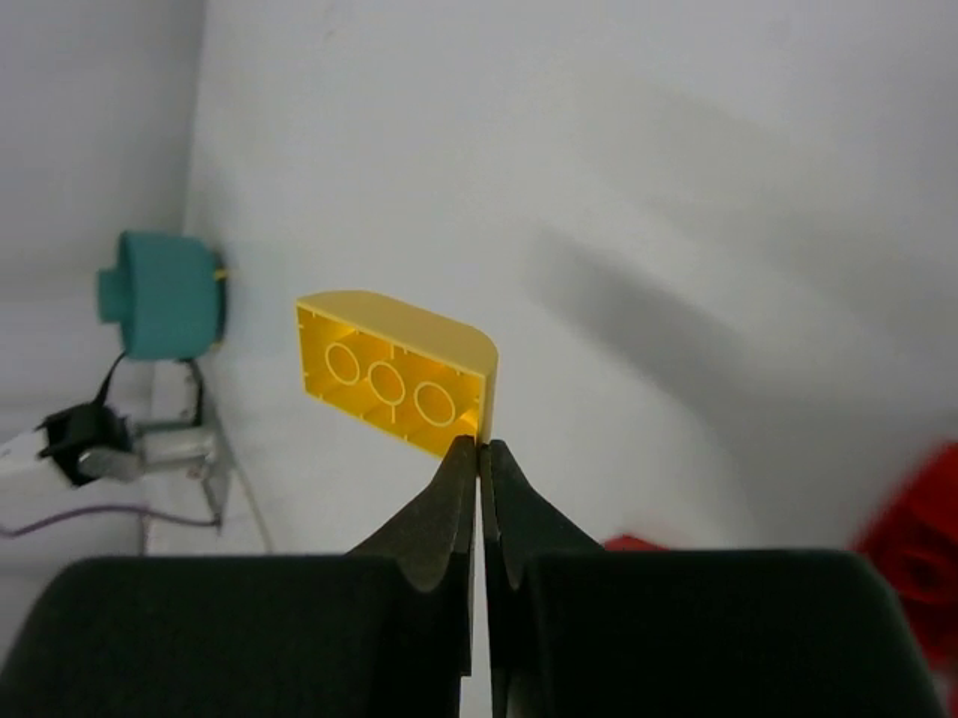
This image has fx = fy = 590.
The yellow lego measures 3 centimetres across.
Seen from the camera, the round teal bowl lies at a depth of 62 centimetres.
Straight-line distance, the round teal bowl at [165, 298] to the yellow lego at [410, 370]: 58 centimetres.
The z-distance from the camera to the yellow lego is 15 centimetres.
